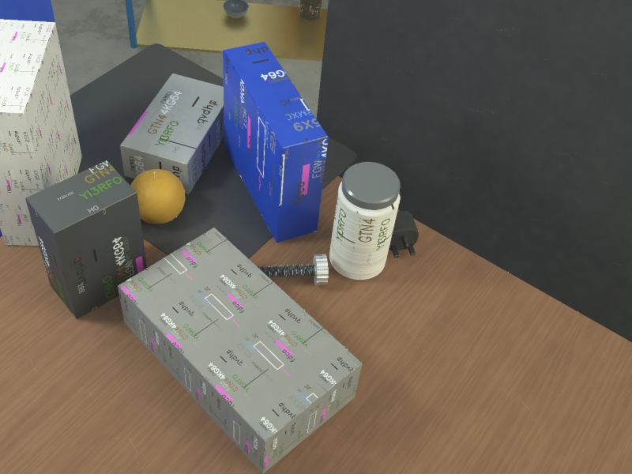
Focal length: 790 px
measured depth of the bolt located at (x=302, y=270) - 97.6 centimetres.
camera depth of point (x=334, y=348) - 84.2 centimetres.
straight-line distance the bolt located at (x=302, y=270) to the box located at (x=273, y=141) - 16.5 centimetres.
closest to lens, point (x=159, y=122) or the jar located at (x=364, y=220) - The jar located at (x=364, y=220).
far object point (x=284, y=212) vs point (x=59, y=232) - Point (x=284, y=212).
true distance point (x=165, y=223) to the jar located at (x=364, y=220) - 28.1 centimetres.
